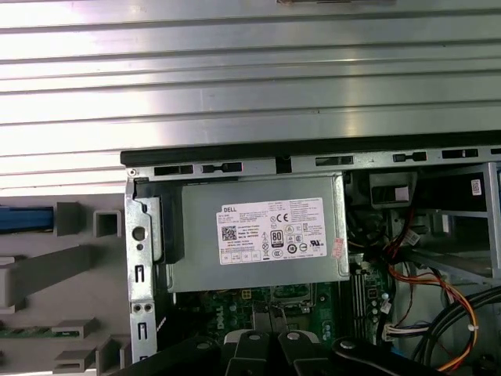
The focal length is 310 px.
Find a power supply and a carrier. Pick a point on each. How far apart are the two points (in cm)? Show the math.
Power supply: pixel (259, 238), depth ≈ 22.2 cm
Carrier: pixel (24, 218), depth ≈ 29.1 cm
Offset across the image ≈ 22.1 cm
Depth offset = 29.1 - 22.2 = 6.9 cm
Total distance = √(offset across the image² + depth offset²) = √(22.1² + 6.9²) = 23.2 cm
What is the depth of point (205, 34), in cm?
38.4
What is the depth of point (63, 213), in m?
0.34
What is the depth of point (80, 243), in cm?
36.7
